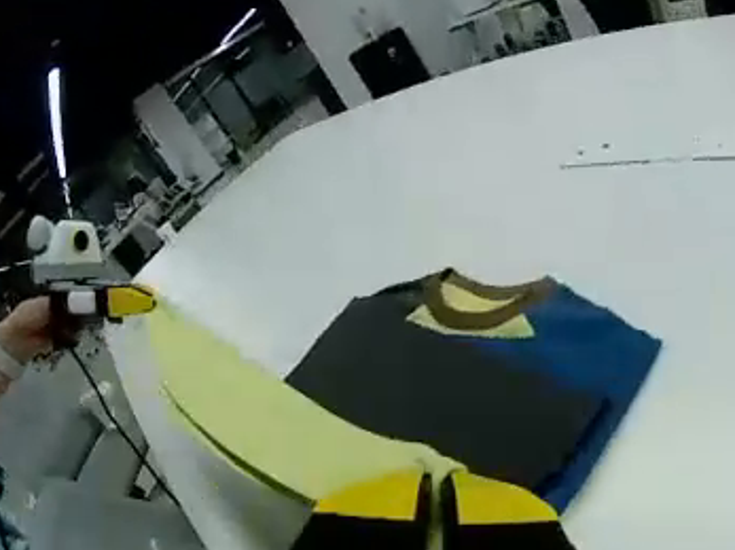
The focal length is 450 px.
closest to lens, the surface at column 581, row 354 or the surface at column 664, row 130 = surface at column 581, row 354
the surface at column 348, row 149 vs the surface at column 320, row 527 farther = surface at column 348, row 149
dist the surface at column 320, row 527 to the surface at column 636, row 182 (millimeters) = 458
